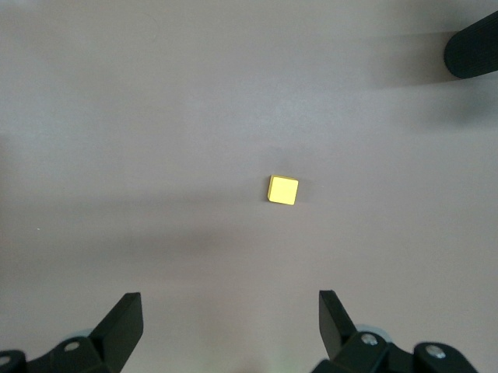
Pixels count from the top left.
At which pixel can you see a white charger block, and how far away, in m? I can't tell, because I don't see any white charger block.
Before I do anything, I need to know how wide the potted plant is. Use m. I can't spot any potted plant.
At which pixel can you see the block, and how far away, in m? x=283, y=189, 0.599 m
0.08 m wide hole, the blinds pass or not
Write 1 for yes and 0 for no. I can't spot any blinds.
